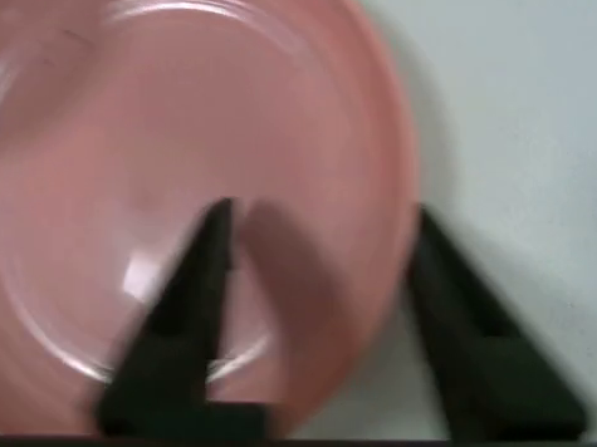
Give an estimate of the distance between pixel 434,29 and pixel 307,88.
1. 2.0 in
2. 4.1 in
1

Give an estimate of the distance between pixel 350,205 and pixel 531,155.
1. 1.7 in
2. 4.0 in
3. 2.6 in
3

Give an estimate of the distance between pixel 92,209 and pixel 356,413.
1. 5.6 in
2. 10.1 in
1

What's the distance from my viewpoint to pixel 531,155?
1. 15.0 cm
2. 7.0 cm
1

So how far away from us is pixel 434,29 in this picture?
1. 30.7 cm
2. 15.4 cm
2

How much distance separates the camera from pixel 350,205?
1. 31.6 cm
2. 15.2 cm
2

